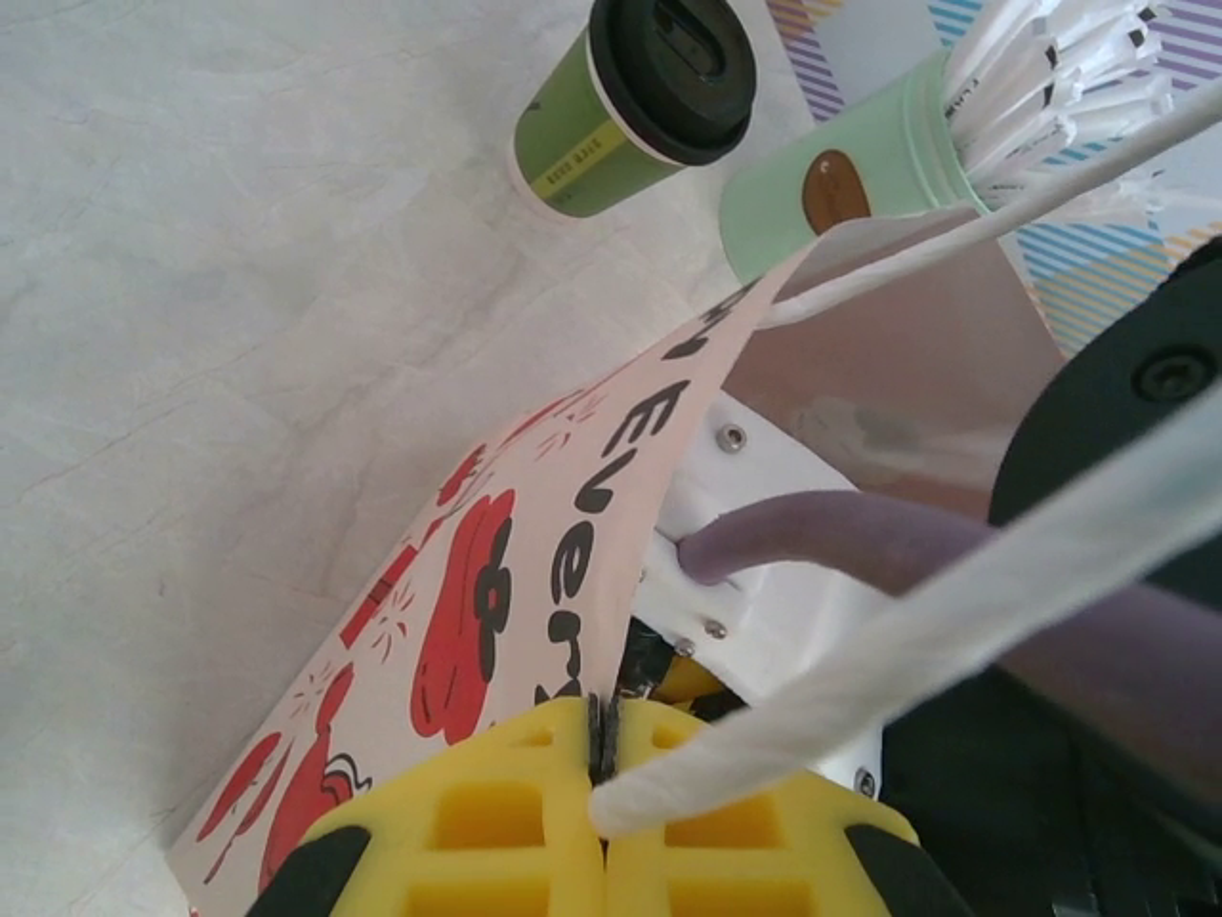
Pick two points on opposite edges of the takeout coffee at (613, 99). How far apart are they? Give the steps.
Real size ≈ 12.6 cm
Endpoints: (512, 144), (748, 40)
Size in pixels = √((748 − 512)² + (144 − 40)²) = 258 px
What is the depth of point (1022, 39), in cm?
33.2
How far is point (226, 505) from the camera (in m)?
0.301
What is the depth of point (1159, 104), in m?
0.394
